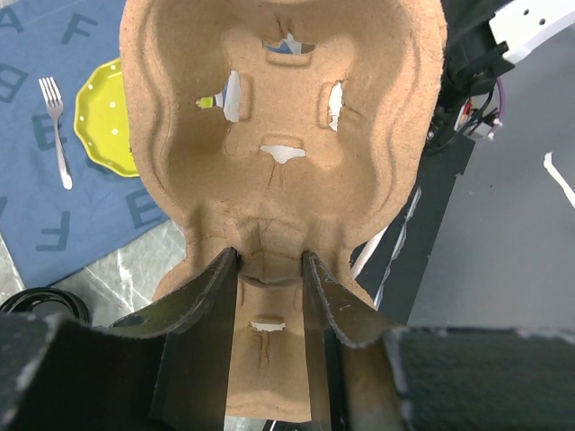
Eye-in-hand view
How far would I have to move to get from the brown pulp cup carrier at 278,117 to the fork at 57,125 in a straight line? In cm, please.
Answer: 48.8 cm
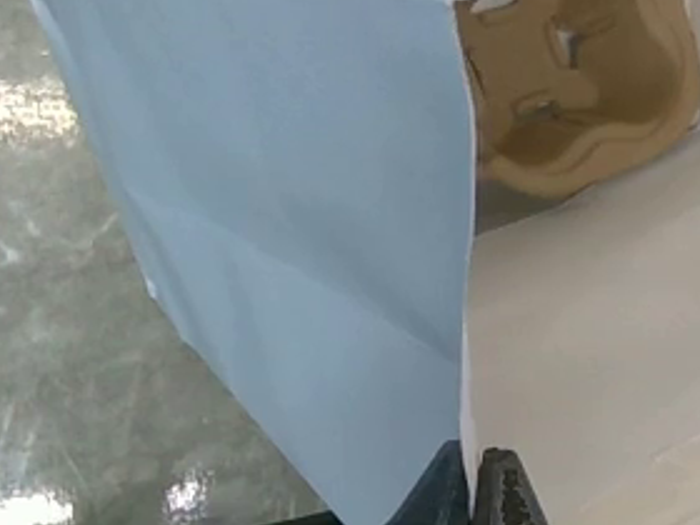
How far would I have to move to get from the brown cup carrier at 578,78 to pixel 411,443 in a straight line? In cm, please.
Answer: 25.1 cm
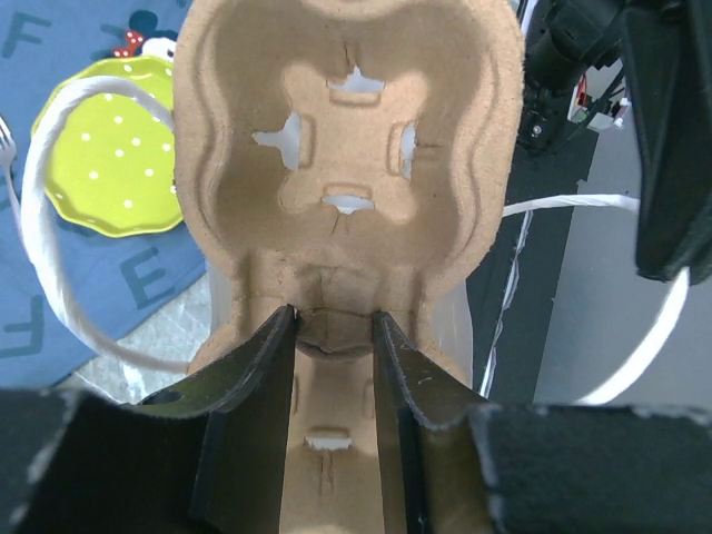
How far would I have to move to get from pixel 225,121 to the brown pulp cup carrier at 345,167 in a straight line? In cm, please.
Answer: 4.7 cm
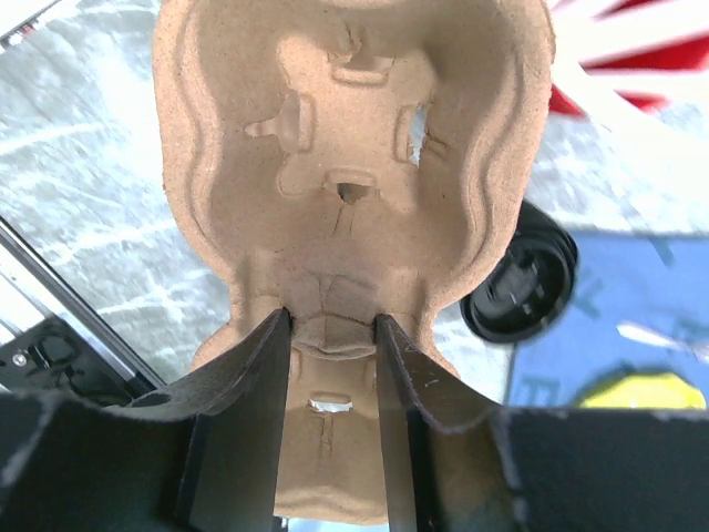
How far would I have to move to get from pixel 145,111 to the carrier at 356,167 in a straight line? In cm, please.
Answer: 21.6 cm
